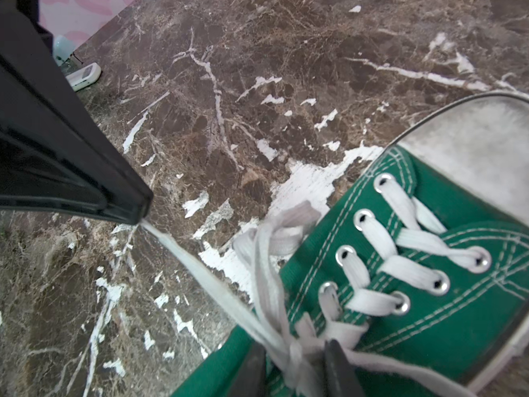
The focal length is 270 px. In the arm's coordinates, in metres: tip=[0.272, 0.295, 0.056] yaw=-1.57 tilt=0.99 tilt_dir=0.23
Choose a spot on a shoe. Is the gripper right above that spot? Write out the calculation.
Shoe: pixel (427, 271)
Going straight down, the gripper lands at: (292, 356)
Gap right in the picture ≈ 0.051 m
Gap up in the picture ≈ 0.026 m
Picture right, in the arm's axes = (cos(yaw), sin(yaw)) = (cos(-1.57), sin(-1.57)) = (0.001, -1.000)
Picture up, in the arm's axes = (-sin(yaw), cos(yaw)) = (1.000, 0.001)
Move = gap right * picture right + gap up * picture up = 0.051 * (0.001, -1.000) + 0.026 * (1.000, 0.001) = (0.026, -0.051) m
Goal = tip + move = (0.272, 0.295) + (0.026, -0.051) = (0.298, 0.244) m
Distance to move = sqrt(0.026^2 + (-0.051)^2) = 0.057 m
Lined up (within 0.02 m)? 0.057 >= 0.02, so no
